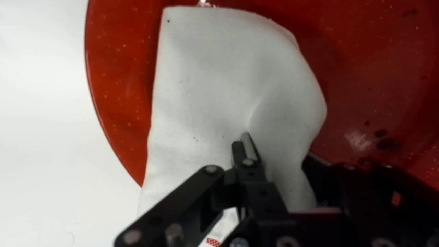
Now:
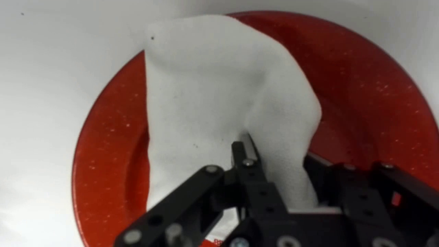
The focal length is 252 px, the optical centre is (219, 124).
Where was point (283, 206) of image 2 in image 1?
on the gripper
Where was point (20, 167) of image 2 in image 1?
out of view
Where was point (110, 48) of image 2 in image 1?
out of view
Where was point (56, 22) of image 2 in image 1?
out of view
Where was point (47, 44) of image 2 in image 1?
out of view
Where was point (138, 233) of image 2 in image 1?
on the gripper
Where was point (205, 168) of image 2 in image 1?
on the gripper
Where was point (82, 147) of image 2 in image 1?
out of view
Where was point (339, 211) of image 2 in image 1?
on the gripper
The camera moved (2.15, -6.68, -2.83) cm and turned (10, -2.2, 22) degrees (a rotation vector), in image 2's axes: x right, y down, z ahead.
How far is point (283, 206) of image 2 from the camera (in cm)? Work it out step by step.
In image 1: it moves with the camera, so can't triangulate
Estimated depth ≈ 8.8 cm
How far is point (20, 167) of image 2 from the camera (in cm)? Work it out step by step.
In image 1: out of view, so can't triangulate
Estimated depth ≈ 21.4 cm
